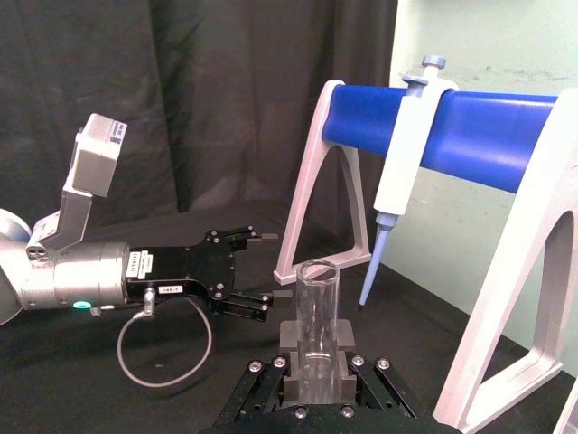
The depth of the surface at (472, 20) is 658 millimetres.
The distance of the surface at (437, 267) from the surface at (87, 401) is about 750 millimetres.
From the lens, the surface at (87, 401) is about 326 millimetres away.
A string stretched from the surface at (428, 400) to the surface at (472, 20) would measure 667 millimetres.
